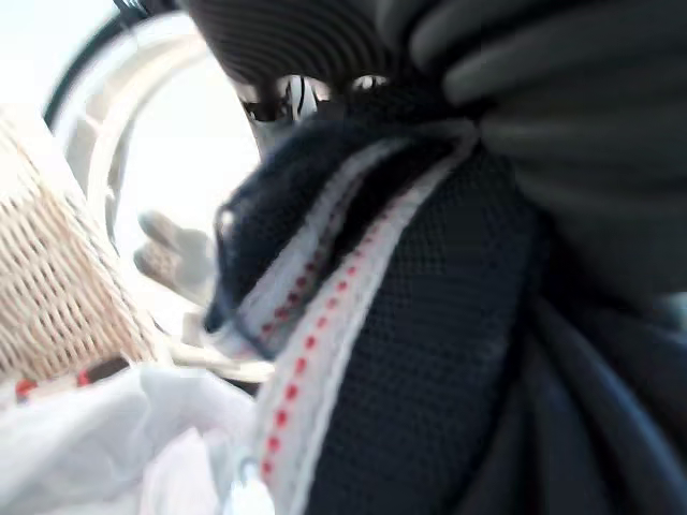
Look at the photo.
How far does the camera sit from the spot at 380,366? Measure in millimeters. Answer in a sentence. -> The picture puts the spot at 380,366 at a depth of 62 mm.
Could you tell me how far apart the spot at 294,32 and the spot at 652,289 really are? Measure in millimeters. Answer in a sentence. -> Measured point to point, the spot at 294,32 and the spot at 652,289 are 84 mm apart.
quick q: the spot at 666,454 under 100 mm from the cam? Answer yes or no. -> Yes.
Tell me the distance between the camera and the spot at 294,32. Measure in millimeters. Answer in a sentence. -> Looking through the camera, the spot at 294,32 is about 64 mm away.
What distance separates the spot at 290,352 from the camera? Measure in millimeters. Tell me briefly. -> The depth at the spot at 290,352 is 67 mm.
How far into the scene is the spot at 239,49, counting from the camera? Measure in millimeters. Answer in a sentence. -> The z-distance from the camera to the spot at 239,49 is 68 mm.
